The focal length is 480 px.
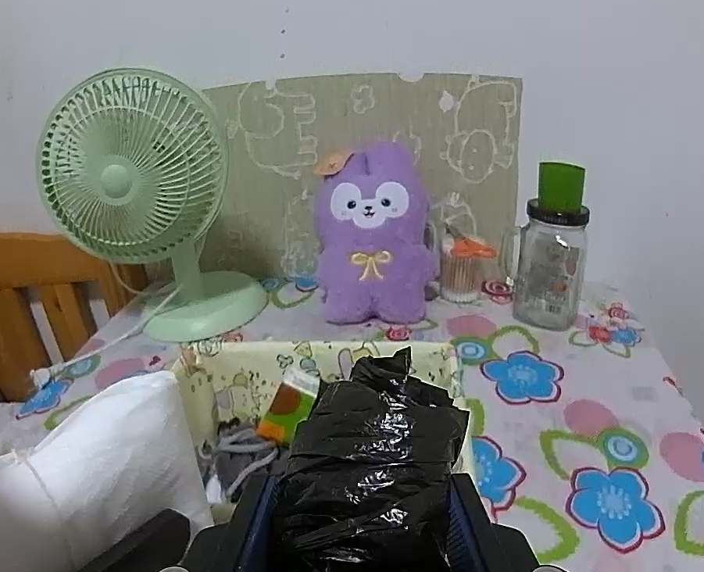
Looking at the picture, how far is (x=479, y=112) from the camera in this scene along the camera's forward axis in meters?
0.577

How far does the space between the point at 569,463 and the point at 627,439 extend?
0.069 metres

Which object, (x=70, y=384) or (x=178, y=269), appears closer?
(x=70, y=384)

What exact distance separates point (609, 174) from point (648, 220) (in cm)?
9.1

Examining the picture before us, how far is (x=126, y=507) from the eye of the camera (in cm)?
11.0

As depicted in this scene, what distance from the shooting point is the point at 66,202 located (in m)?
0.451

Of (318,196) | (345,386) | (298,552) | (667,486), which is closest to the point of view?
(298,552)

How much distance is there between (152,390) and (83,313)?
75.4 cm

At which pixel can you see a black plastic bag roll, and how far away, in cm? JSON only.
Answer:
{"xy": [354, 556], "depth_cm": 8.7}

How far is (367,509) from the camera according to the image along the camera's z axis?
9.3cm

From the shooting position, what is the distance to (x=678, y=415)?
372mm

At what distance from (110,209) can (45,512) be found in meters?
0.416

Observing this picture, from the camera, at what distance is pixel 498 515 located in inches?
11.71

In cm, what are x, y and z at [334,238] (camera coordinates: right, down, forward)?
(-2.1, -5.5, 56.1)

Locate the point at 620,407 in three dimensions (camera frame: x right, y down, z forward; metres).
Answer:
(0.253, 0.106, 0.393)

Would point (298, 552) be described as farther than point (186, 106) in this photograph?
No

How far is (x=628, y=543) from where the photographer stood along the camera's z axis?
0.257 metres

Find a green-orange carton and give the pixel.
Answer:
(288, 412)

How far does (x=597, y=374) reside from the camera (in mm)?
442
